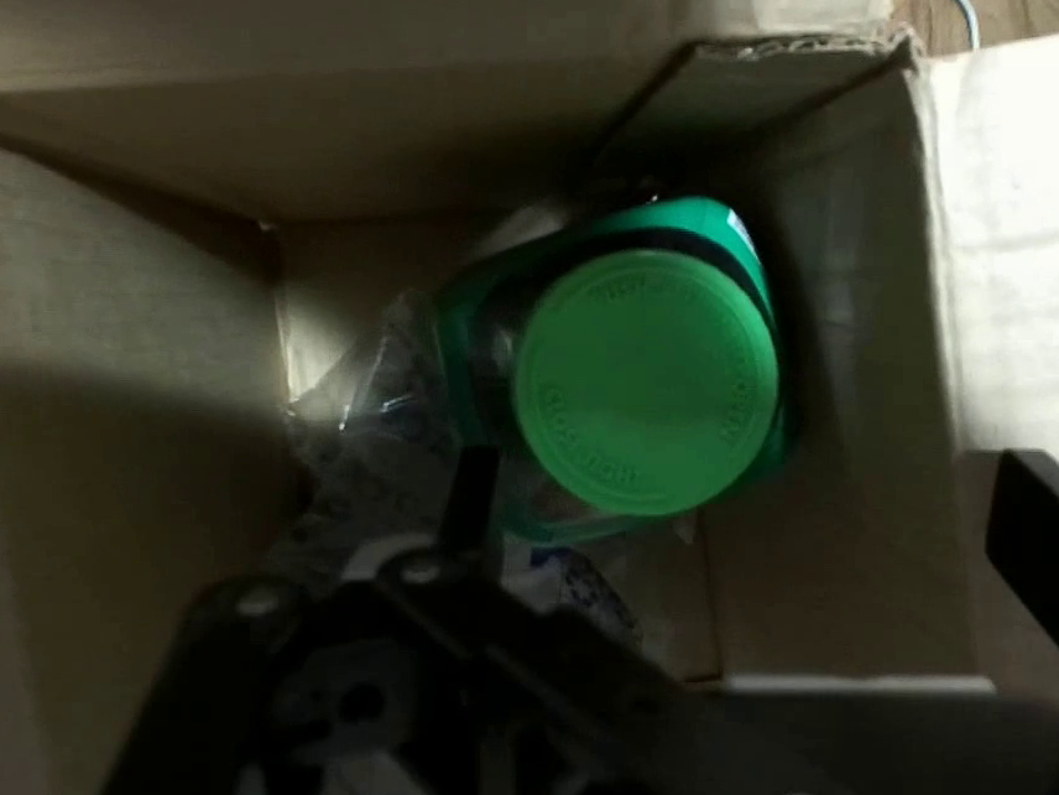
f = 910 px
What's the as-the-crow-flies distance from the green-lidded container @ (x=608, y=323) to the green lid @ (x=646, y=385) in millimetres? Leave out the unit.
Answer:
16
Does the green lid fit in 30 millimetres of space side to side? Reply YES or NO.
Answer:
NO.
